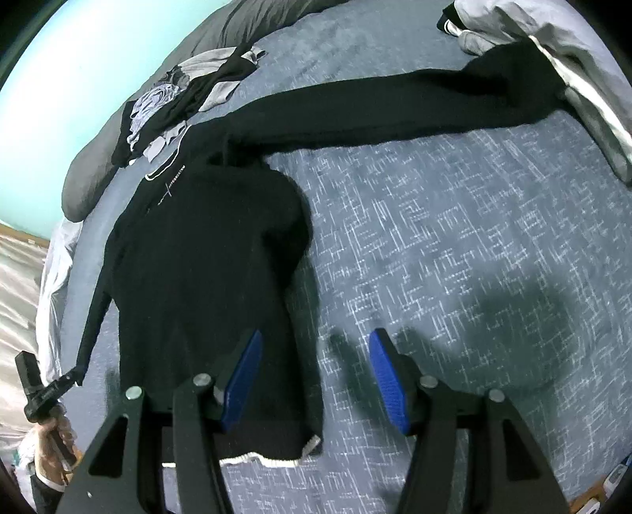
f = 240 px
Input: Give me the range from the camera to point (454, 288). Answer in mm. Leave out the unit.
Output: 136
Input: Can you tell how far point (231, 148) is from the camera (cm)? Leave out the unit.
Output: 25.3
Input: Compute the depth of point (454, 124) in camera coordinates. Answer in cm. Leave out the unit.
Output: 16.5
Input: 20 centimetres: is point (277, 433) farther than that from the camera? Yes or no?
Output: No.
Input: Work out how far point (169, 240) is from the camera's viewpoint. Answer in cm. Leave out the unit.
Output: 30.3
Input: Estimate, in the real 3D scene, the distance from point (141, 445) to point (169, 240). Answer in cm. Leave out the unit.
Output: 31.9
